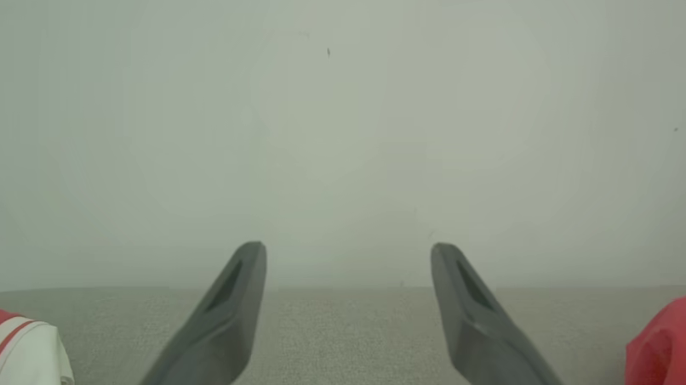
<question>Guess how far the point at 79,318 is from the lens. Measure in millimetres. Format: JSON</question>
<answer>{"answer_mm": 354}</answer>
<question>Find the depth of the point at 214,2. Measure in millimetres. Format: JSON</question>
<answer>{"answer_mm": 504}</answer>
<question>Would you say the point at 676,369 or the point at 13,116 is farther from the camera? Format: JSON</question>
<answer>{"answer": "point at 13,116"}</answer>
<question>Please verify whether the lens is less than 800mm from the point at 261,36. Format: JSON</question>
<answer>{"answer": true}</answer>
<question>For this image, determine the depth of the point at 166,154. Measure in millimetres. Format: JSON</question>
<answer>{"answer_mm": 536}</answer>
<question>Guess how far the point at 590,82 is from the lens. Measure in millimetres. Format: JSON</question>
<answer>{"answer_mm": 621}</answer>
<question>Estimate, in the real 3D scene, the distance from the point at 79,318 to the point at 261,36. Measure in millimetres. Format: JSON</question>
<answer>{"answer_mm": 375}</answer>
